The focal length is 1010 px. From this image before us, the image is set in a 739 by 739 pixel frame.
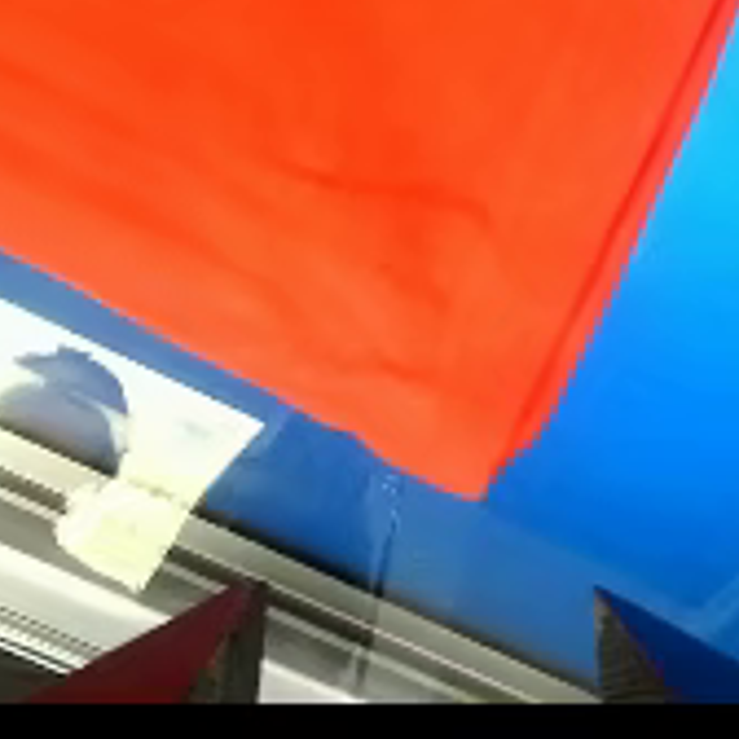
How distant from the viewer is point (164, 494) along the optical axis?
0.906 feet

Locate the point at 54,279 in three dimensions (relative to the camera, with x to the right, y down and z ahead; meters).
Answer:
(-0.074, -0.021, 0.235)

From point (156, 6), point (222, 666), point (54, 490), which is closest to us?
point (222, 666)

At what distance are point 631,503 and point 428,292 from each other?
78mm

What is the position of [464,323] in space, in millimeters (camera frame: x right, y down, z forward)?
(21, -10, 221)

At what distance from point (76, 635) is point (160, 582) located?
0.137 feet

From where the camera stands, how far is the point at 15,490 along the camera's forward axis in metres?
0.283

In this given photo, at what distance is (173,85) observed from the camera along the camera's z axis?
198 mm

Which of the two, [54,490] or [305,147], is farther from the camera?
[54,490]

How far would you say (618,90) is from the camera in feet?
0.609

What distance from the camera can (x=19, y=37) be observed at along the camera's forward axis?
19.7cm

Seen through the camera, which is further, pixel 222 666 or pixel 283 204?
pixel 283 204

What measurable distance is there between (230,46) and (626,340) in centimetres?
10.3

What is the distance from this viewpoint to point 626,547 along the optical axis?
0.258 meters

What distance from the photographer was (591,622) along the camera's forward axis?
0.912 ft

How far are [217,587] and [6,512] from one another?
64mm

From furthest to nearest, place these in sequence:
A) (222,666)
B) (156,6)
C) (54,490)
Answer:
(54,490), (156,6), (222,666)

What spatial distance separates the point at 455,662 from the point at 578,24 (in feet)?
0.621

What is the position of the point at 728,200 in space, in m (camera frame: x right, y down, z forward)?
(0.070, -0.033, 0.198)

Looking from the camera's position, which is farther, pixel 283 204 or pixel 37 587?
pixel 37 587

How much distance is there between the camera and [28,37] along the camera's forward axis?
197 millimetres

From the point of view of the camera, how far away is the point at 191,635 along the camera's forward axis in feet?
0.441

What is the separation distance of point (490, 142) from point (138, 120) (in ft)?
0.231
